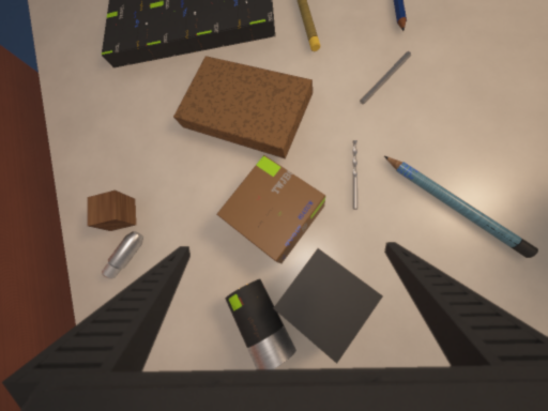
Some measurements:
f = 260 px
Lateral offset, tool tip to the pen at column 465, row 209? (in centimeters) Right by 15.0 cm.
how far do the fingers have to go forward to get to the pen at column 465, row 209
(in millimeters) 86 mm.
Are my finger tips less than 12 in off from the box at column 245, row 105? Yes.
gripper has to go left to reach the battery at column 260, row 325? Yes.
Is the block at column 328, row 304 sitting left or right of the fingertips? Right.
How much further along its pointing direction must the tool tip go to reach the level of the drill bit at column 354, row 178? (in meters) 0.122 m.
